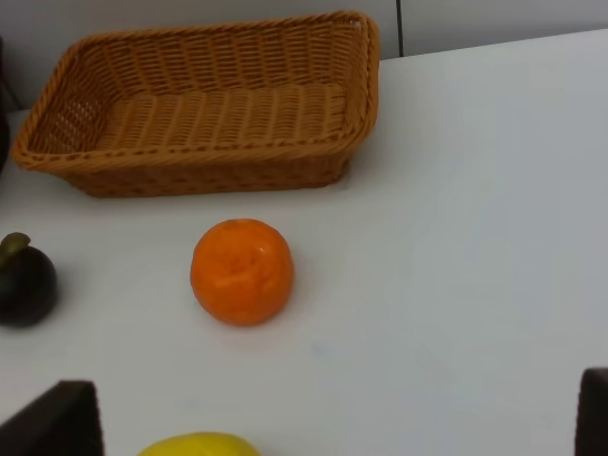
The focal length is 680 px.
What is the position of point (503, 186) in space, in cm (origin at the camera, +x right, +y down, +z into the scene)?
(15.7, -3.2, 53.3)

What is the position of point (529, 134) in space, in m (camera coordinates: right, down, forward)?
(0.189, -0.079, 0.571)

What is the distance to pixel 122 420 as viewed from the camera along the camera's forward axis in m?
0.435

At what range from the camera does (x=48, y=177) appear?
0.615m

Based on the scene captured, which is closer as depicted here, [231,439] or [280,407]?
[231,439]

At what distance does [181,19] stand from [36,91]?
0.189 meters

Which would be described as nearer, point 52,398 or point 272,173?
point 52,398

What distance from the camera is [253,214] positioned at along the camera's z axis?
550 mm

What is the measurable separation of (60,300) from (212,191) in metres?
0.146

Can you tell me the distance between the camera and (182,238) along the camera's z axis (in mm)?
541

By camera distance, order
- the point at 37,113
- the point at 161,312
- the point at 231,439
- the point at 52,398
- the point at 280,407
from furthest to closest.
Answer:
the point at 37,113, the point at 161,312, the point at 280,407, the point at 231,439, the point at 52,398

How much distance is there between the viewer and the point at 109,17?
0.675 m

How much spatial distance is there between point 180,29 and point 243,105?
9.1cm

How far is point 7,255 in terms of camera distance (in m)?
0.459

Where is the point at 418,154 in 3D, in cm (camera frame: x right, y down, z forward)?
(9.7, -6.2, 57.2)

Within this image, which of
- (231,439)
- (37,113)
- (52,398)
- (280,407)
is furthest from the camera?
(37,113)

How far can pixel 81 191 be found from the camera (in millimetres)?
573

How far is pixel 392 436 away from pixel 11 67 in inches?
21.95

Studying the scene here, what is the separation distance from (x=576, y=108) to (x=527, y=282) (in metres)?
0.201

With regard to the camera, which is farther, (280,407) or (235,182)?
(235,182)

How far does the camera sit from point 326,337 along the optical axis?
18.02 inches

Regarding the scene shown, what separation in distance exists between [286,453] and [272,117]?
1.080ft

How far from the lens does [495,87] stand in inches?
24.39
